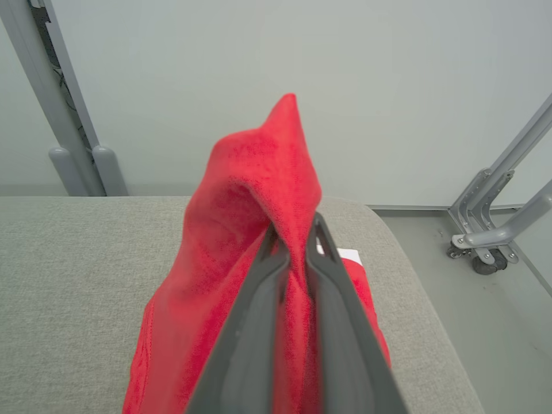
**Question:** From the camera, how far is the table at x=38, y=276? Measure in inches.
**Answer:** 10.6

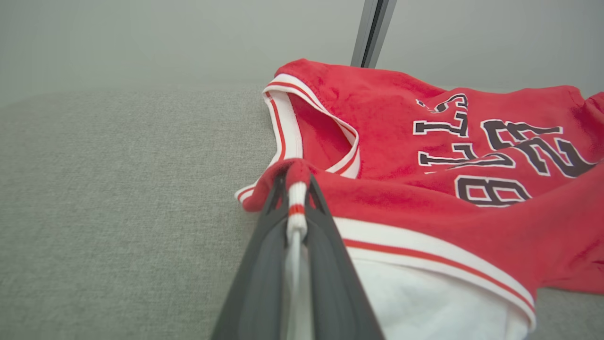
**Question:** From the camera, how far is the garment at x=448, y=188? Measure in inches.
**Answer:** 6.6

